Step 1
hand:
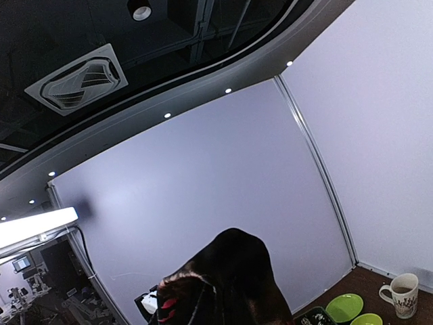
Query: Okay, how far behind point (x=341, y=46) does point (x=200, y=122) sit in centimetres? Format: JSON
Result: {"answer_cm": 27.9}
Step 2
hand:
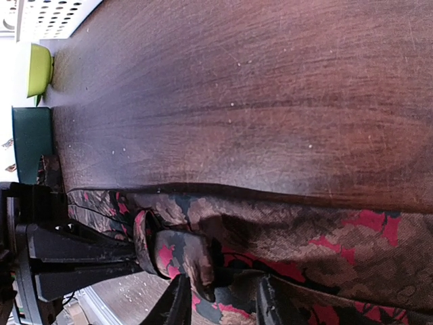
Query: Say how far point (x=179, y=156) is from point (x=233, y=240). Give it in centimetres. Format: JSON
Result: {"answer_cm": 5.1}
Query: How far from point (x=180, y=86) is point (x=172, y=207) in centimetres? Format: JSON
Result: {"answer_cm": 6.2}
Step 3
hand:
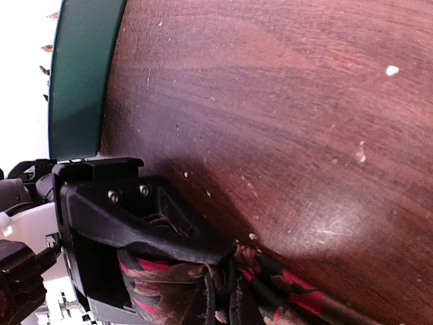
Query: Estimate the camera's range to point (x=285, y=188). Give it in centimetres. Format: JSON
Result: {"answer_cm": 7.8}
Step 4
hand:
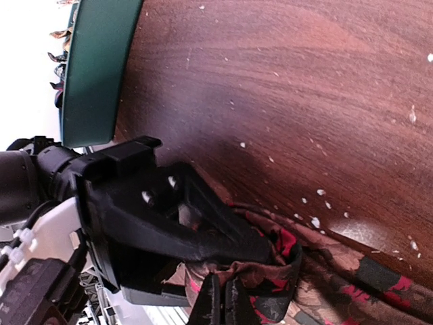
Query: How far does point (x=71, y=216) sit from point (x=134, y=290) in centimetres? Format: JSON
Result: {"answer_cm": 5.7}
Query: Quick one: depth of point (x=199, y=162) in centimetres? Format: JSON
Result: {"answer_cm": 17.1}
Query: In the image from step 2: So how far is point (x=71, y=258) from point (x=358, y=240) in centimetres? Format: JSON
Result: {"answer_cm": 14.5}
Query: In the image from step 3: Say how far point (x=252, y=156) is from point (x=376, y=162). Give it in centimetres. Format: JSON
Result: {"answer_cm": 4.8}
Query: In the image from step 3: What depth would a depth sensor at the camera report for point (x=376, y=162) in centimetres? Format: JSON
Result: {"answer_cm": 5.3}
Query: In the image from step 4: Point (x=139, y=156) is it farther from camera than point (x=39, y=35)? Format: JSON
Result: {"answer": false}
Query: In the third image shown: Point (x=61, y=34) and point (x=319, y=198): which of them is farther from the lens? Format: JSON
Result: {"answer": "point (x=61, y=34)"}
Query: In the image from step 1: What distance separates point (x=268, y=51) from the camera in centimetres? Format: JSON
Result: {"answer_cm": 283.8}
